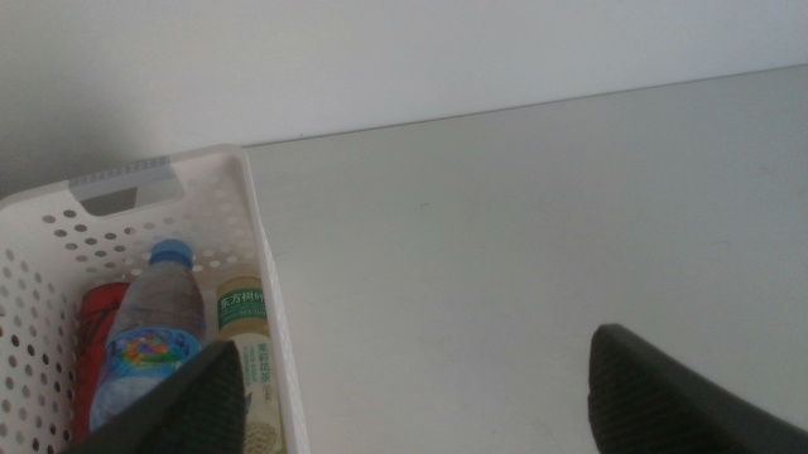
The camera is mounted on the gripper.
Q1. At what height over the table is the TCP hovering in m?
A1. 0.315 m.

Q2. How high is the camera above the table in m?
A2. 0.428 m.

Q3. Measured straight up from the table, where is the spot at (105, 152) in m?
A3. 0.027 m.

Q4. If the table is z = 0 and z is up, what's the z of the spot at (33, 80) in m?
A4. 0.127 m.

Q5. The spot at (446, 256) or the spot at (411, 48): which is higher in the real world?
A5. The spot at (411, 48).

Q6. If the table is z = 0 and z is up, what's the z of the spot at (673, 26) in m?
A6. 0.081 m.

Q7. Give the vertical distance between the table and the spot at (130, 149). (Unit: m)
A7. 0.026 m.

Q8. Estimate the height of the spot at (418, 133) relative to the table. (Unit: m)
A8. 0.000 m.

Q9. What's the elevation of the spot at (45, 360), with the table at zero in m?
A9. 0.066 m.

